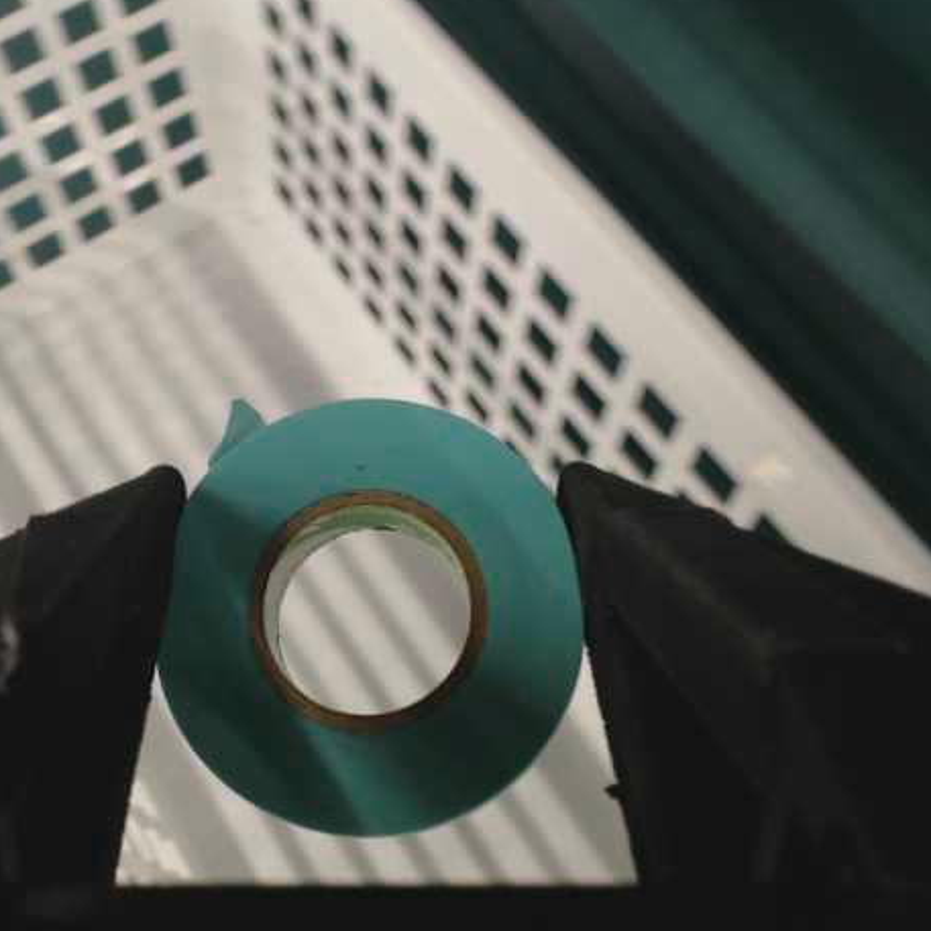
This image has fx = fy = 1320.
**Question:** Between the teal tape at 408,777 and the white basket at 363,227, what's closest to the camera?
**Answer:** The teal tape

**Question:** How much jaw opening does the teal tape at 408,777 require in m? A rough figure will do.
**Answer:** 0.04 m

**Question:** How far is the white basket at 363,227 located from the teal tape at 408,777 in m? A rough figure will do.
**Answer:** 0.21 m

